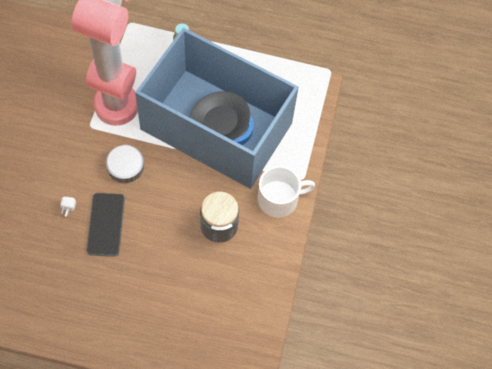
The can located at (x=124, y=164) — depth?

about 2.01 m

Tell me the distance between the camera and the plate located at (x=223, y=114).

about 2.08 m

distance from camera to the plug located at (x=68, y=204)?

about 1.97 m

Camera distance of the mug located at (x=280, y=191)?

about 2.03 m

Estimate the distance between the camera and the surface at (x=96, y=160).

about 2.05 m

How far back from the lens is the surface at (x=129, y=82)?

about 1.99 m

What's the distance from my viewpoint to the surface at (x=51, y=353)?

about 1.86 m

